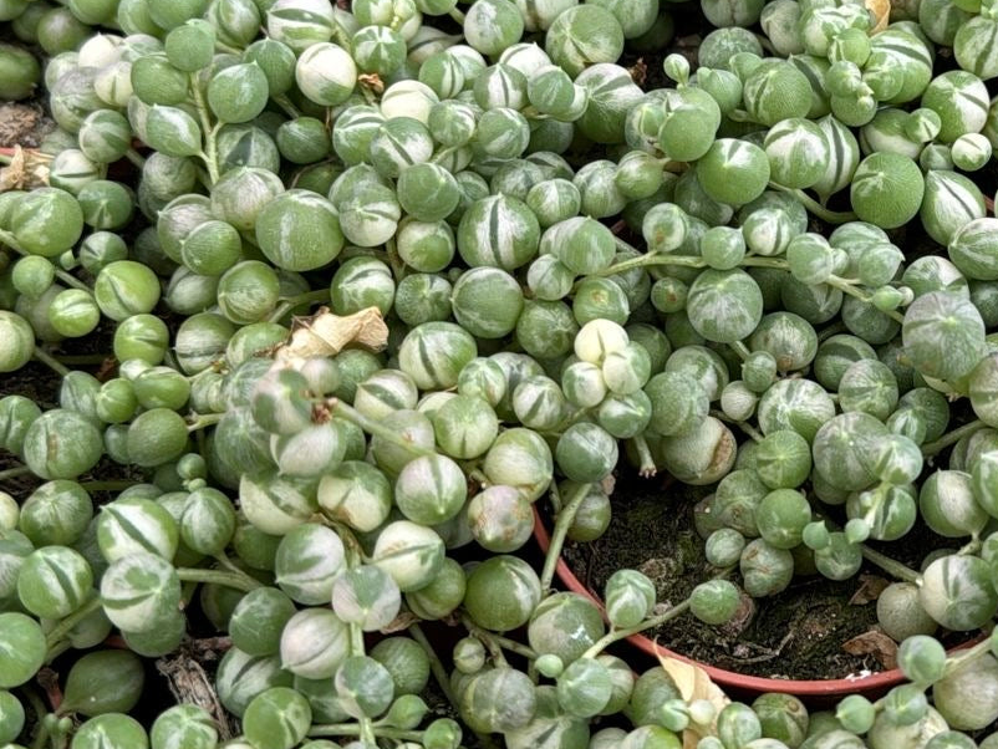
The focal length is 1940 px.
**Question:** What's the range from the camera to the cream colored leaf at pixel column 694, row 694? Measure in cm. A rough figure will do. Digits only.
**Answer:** 24

